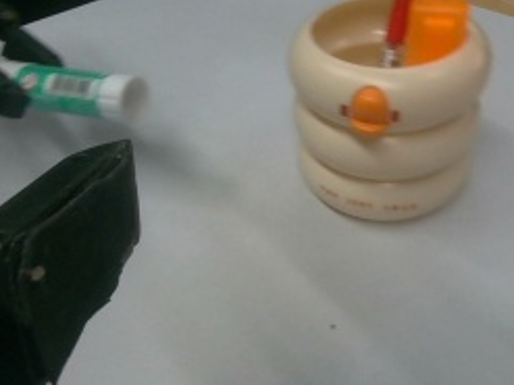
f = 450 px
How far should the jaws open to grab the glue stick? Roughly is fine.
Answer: 1 in
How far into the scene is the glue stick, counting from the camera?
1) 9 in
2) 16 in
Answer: 1)
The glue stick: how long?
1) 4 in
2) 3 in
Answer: 2)
